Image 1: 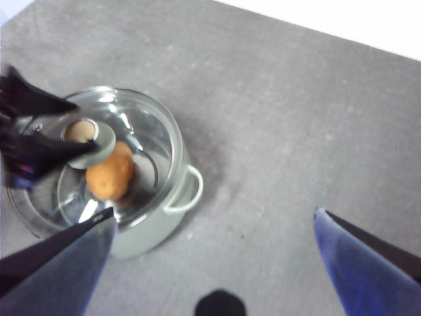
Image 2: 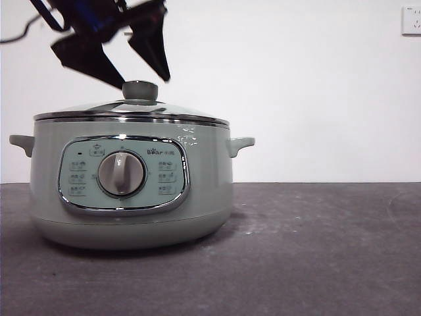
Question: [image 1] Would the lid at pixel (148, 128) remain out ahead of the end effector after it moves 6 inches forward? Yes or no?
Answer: yes

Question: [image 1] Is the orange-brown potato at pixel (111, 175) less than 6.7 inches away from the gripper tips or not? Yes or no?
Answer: no

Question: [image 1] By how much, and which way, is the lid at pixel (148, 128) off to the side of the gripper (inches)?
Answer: 4.3 inches to the left

